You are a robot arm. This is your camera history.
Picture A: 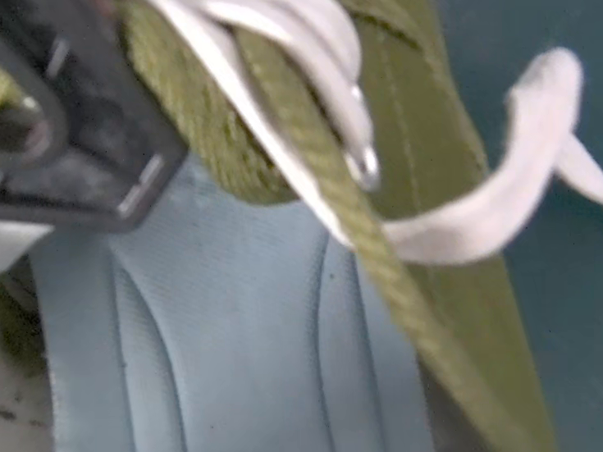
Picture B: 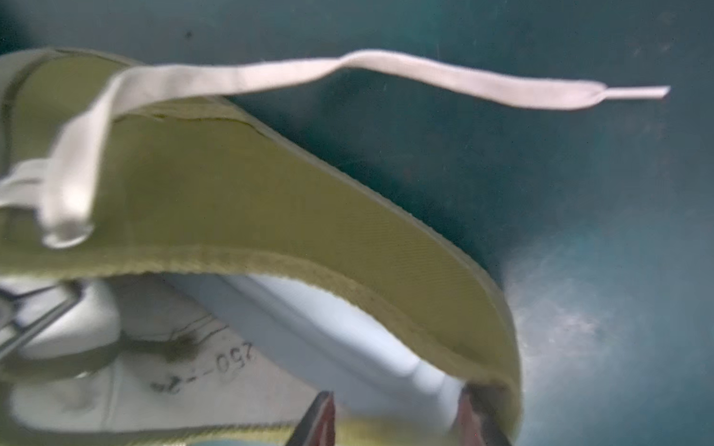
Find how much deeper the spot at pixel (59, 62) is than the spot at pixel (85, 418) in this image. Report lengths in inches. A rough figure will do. 1in
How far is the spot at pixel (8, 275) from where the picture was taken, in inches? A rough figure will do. 3in
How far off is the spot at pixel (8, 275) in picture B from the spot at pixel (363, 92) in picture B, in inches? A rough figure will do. 5in
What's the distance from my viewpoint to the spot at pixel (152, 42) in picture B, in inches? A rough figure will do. 7in
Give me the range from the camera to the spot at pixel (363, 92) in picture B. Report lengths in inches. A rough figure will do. 6in
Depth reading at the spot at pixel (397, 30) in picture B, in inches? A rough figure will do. 6in
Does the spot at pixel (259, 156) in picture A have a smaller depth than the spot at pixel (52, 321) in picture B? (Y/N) Y
